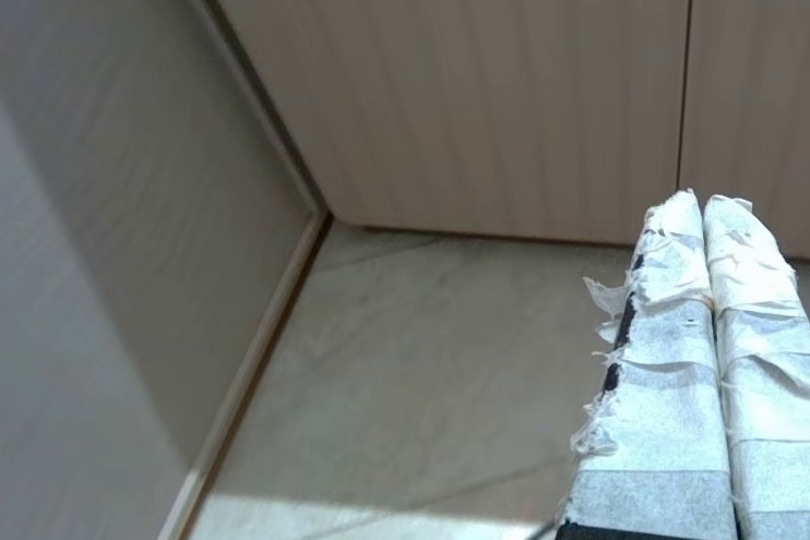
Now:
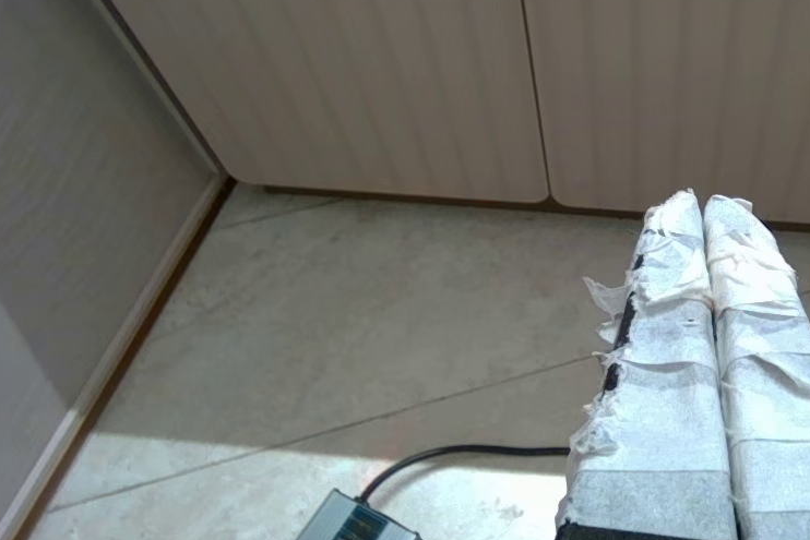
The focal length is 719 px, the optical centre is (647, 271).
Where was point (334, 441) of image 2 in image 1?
[465, 503]
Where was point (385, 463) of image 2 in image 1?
[523, 528]
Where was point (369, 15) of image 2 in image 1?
[517, 60]
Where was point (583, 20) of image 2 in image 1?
[747, 66]
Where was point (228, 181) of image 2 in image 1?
[327, 220]
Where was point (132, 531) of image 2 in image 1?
out of view
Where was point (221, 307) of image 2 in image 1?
[330, 355]
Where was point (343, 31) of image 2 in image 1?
[485, 75]
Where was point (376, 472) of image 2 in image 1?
out of view
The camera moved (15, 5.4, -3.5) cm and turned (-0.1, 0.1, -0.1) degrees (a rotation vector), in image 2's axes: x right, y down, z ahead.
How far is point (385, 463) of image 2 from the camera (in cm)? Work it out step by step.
Same point in image 1: (523, 528)
Lens distortion: small
Without the rotation = (523, 528) rotated by (0.1, -0.1, 0.1) degrees = (521, 526)
Disparity in x = 521 - 385 = 136 px
Pixels from centre = 521 - 647 = -126 px
Depth = (focal length * move right - pixels from centre * move ahead) / disparity = (719 * 15 - (-126) * (-3.5)) / 136 = (10785 - 441) / 136 = 10344 / 136 = 76.1 cm
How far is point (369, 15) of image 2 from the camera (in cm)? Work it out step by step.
Same point in image 1: (517, 60)
Lens distortion: small
Without the rotation = (517, 60) rotated by (0.1, -0.1, 0.1) degrees = (516, 58)
Disparity in x = 516 - 369 = 147 px
Pixels from centre = 516 - 647 = -131 px
Depth = (focal length * move right - pixels from centre * move ahead) / disparity = (719 * 15 - (-131) * (-3.5)) / 147 = (10785 - 458.5) / 147 = 10326.5 / 147 = 70.2 cm
